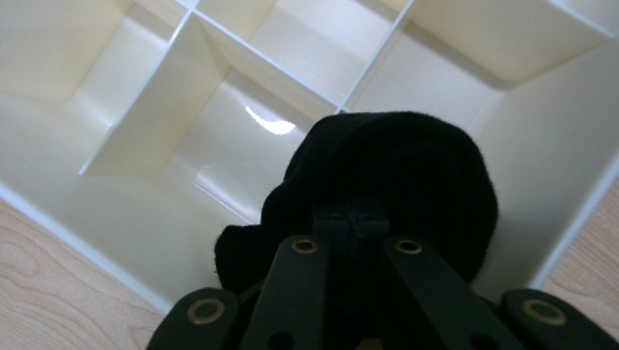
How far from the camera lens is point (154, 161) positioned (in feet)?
0.450

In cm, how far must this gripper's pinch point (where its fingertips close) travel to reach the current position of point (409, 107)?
6.2

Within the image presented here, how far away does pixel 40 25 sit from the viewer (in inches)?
4.76

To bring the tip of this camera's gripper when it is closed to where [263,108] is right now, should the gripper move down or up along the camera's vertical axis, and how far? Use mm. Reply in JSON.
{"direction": "up", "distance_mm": 37}

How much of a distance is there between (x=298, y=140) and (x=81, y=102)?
106 millimetres

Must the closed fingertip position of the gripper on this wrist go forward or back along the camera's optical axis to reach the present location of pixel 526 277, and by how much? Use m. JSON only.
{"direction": "back", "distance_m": 0.045}

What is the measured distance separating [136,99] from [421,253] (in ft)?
0.319

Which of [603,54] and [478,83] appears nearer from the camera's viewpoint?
[603,54]

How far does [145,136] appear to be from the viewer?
12.1cm

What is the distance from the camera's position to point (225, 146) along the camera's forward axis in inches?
5.81

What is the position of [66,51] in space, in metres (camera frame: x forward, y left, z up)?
(0.136, 0.104, 0.053)

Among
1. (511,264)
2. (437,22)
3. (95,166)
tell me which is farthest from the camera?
(437,22)

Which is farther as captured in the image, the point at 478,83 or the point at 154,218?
the point at 478,83

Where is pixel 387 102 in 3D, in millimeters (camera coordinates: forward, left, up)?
(145, -36, 33)

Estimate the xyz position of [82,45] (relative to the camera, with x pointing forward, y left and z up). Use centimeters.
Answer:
(14.0, 10.1, 5.8)

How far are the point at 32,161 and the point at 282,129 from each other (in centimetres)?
8.9

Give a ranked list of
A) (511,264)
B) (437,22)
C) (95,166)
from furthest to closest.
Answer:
(437,22) → (95,166) → (511,264)

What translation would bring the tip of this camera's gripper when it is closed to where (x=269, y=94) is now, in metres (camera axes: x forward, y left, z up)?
(0.034, 0.027, 0.044)

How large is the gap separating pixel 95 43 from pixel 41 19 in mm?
25

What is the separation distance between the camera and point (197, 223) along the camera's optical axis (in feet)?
0.435

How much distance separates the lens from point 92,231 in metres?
0.078

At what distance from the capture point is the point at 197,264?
0.087 m

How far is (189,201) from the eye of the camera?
5.73 inches

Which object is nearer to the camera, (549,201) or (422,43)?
(549,201)

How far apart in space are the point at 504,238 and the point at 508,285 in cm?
1.1

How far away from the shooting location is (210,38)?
0.117 m

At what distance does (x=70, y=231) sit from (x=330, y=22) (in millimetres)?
129
